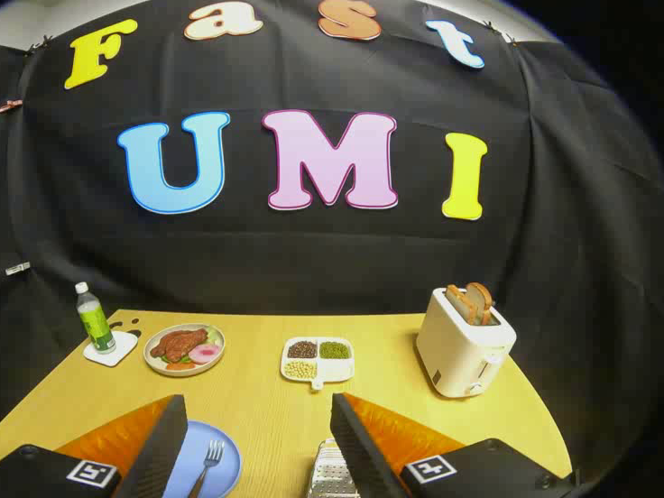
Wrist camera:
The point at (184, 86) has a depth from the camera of 656 millimeters.
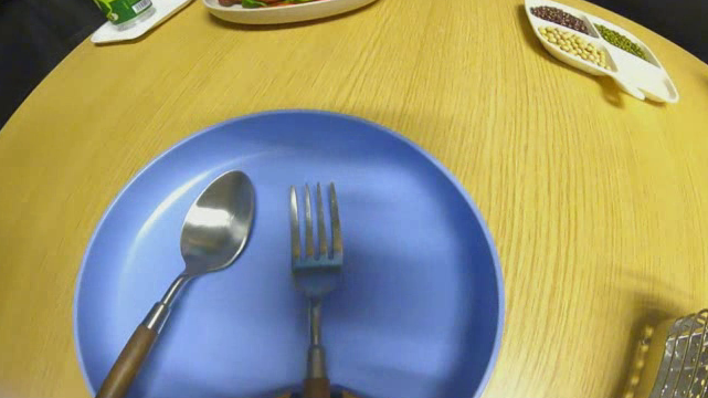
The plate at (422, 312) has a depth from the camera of 149 millimeters.
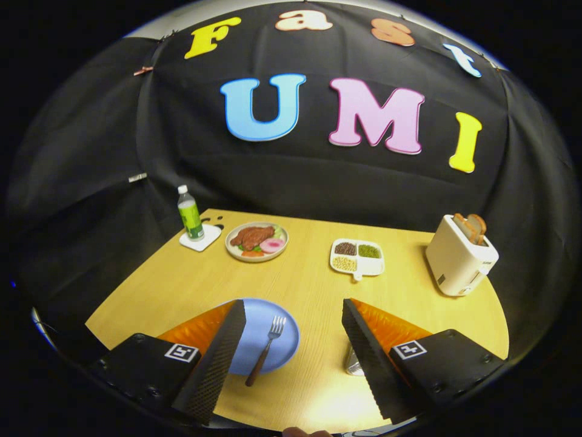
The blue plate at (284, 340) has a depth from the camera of 312 millimeters.
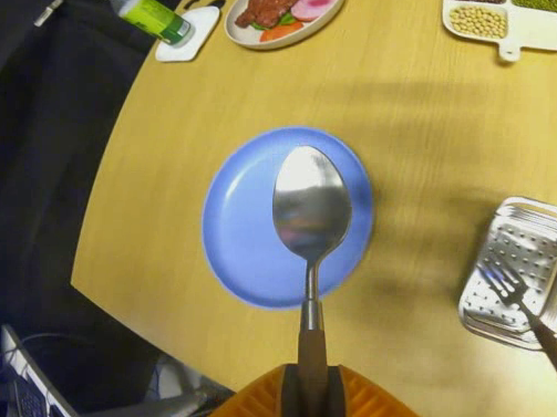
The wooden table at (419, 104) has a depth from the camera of 352 millimeters.
